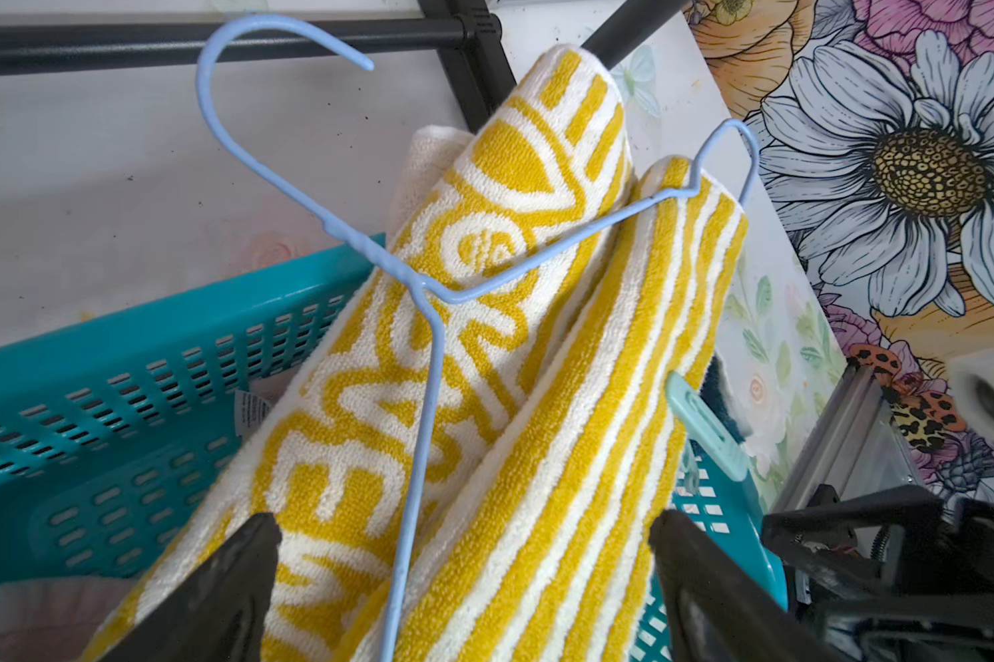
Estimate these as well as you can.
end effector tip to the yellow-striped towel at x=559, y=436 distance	6 cm
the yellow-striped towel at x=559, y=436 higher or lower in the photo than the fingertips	higher
